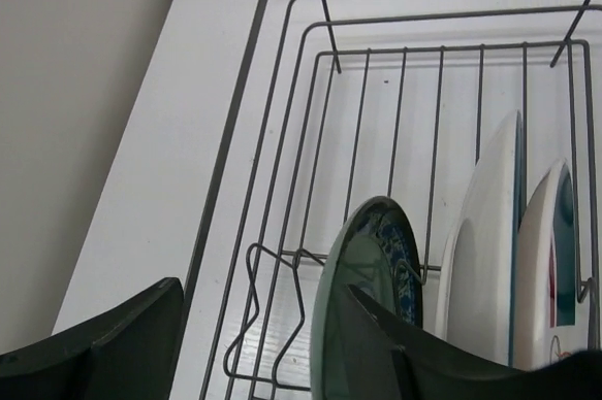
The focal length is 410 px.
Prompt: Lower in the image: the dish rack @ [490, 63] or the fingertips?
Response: The fingertips

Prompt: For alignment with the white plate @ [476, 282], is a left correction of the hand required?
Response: No

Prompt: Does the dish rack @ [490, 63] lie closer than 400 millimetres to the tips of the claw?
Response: Yes

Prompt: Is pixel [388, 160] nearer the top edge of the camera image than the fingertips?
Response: Yes

